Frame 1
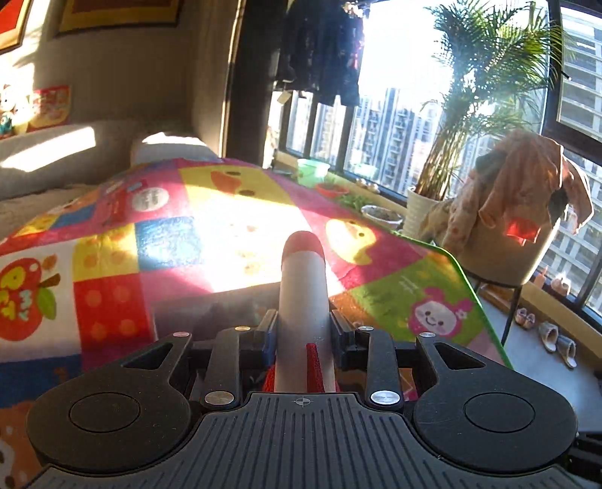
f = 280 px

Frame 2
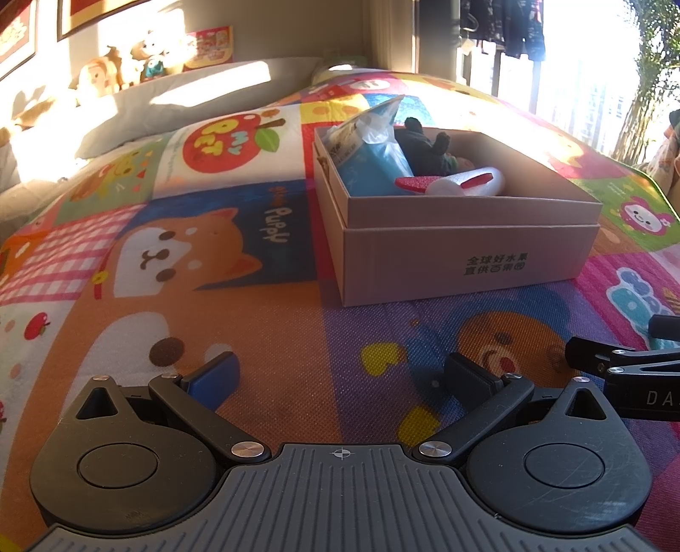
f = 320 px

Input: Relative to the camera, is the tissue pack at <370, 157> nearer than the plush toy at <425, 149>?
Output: yes
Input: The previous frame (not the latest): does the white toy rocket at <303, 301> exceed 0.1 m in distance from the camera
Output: yes
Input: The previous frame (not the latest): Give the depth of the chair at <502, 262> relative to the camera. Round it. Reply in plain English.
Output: About 0.83 m from the camera.
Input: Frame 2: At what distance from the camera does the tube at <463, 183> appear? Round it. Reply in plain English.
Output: About 0.18 m from the camera.
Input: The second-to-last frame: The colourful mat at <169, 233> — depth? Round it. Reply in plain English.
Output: I'd estimate 0.38 m.
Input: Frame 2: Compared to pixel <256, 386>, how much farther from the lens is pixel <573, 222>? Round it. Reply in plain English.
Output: Looks like 0.03 m.
